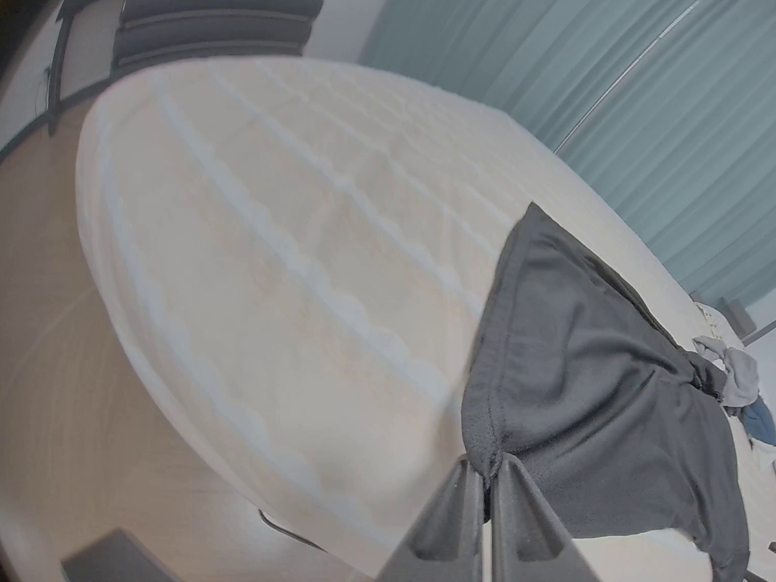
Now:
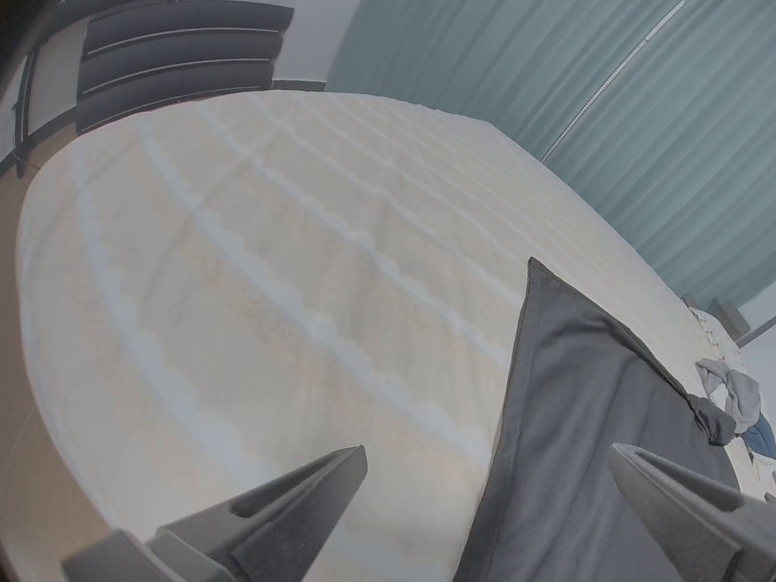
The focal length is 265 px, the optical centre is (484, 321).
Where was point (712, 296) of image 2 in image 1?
[719, 295]
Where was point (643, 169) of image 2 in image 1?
[651, 164]
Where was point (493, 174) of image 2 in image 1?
[498, 144]
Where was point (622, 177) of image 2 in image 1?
[631, 171]
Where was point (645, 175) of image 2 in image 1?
[653, 169]
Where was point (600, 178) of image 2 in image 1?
[609, 171]
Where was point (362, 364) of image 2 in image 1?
[367, 208]
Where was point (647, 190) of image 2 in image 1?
[655, 185]
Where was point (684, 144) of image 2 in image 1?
[693, 140]
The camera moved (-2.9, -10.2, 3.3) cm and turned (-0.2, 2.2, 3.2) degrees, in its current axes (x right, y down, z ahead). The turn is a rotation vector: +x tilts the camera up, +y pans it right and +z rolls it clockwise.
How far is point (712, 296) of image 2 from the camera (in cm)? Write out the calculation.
Match in image 1: (719, 295)
Lens distortion: too large to triangulate
Depth: about 146.0 cm
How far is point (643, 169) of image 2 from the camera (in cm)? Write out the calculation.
Match in image 1: (651, 164)
Lens distortion: too large to triangulate
Depth: about 119.9 cm
